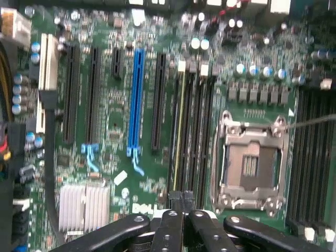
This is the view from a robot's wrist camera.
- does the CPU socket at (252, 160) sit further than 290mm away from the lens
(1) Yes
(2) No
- (2) No
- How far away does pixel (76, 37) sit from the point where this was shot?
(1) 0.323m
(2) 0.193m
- (2) 0.193m
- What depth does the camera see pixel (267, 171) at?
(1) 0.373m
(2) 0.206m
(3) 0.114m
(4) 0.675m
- (2) 0.206m
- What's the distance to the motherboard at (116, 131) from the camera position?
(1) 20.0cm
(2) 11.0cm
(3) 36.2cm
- (1) 20.0cm
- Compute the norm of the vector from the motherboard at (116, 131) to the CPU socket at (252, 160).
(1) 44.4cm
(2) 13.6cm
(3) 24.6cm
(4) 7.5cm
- (2) 13.6cm
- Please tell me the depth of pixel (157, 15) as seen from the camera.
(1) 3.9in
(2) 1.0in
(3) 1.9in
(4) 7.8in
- (4) 7.8in
